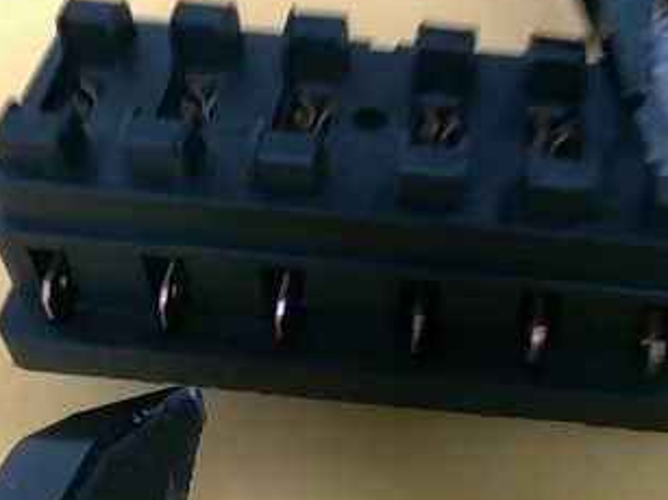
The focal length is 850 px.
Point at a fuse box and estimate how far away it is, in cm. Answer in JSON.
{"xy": [370, 229], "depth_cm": 10.0}
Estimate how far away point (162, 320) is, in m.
0.109
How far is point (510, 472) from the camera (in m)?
0.112
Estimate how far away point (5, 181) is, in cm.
10.1
